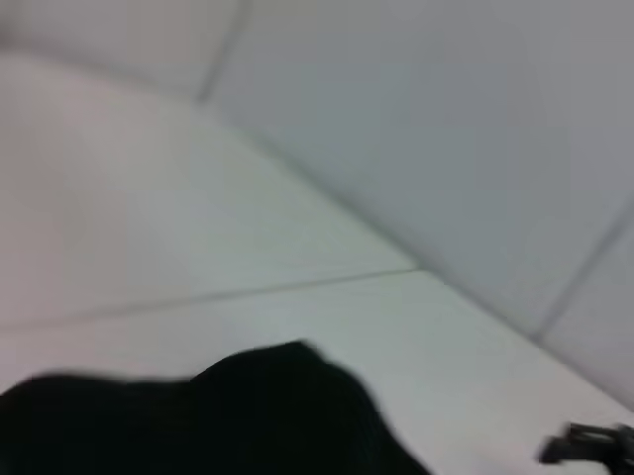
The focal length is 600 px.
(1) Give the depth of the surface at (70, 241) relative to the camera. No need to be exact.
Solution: Its depth is about 52 centimetres.
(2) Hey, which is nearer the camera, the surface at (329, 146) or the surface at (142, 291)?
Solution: The closer one is the surface at (142, 291).
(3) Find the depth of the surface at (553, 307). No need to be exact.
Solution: Its depth is about 84 centimetres.
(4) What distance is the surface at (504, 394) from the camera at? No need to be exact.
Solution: 65 centimetres or so.
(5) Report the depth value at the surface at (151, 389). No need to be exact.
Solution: Depth: 38 centimetres.
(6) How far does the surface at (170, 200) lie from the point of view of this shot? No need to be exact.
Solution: 69 centimetres.
